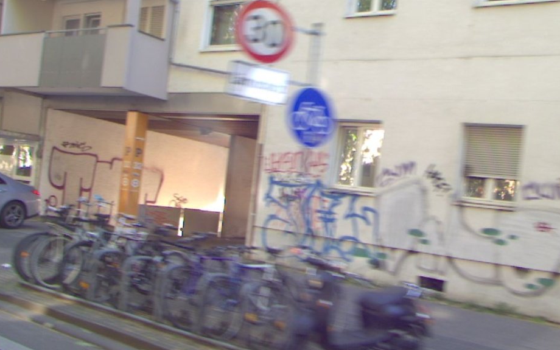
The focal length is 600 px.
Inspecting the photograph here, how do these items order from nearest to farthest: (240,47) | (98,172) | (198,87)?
(240,47) → (198,87) → (98,172)

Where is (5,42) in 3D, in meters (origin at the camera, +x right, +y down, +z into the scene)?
(-7.40, -3.45, 17.72)

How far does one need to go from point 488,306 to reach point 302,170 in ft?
15.5

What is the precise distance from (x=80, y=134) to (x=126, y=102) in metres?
3.84

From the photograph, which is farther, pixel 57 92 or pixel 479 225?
pixel 57 92

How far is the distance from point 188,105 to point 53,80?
3.67 m

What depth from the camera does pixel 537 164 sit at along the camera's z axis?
31.7ft

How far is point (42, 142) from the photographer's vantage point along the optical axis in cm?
1903

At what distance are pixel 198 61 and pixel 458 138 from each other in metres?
7.18

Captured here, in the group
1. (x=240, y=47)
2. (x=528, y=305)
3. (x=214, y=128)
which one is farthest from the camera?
(x=214, y=128)

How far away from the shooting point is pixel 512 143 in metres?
10.1

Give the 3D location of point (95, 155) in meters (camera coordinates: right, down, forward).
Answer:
(-5.84, -0.56, 20.32)

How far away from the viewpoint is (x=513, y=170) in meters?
10.1

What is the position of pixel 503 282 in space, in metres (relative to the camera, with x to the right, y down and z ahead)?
(3.83, 1.77, 9.83)

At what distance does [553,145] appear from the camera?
31.3ft

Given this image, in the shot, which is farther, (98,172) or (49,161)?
(98,172)

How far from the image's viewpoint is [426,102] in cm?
1104

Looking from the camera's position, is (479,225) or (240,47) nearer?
(240,47)

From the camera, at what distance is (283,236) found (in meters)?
12.9

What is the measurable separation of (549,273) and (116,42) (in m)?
10.8

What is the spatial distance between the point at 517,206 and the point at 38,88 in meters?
12.6

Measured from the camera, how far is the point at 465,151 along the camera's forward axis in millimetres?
10647

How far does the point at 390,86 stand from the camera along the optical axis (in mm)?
11573
